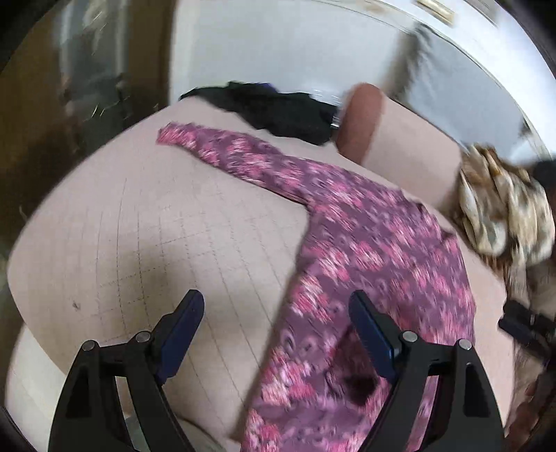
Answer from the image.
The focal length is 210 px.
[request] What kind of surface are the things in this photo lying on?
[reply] A bed or mattress
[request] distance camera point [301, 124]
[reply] 0.486 m
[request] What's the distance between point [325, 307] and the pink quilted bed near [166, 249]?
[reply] 0.219 m
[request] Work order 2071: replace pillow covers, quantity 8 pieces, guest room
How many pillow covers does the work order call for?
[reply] The work order calls for 8 pieces.
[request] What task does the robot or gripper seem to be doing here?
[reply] Handling or tidying fabric
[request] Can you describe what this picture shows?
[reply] Dark gripper fingers reach over a pale pinkish surface strewn with a crumpled purple floral cloth, with a black cloth and a beige patterned cloth farther back.
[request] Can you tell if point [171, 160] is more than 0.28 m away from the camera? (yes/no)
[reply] yes
